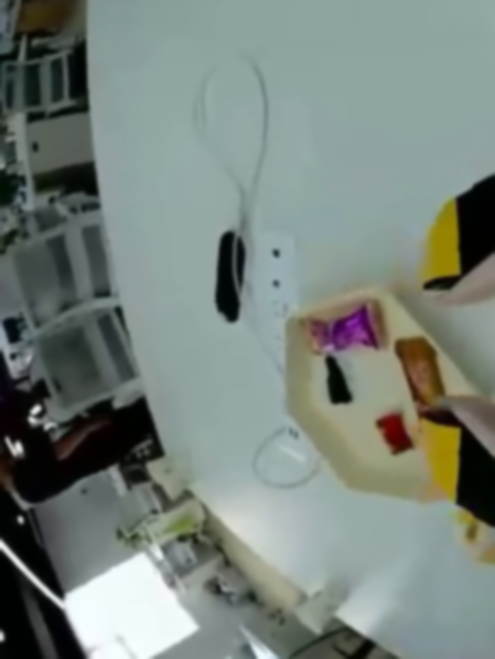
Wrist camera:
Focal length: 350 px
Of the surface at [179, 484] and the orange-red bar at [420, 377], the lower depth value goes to the orange-red bar at [420, 377].
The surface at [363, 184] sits 25.2 centimetres from the camera.
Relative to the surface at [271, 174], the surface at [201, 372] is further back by 27.5 centimetres.
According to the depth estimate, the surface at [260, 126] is 31.2 centimetres from the camera.
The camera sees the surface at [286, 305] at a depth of 37.0 centimetres.
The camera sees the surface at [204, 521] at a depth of 387.7 centimetres.
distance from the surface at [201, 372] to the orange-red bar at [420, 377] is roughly 41.4 centimetres
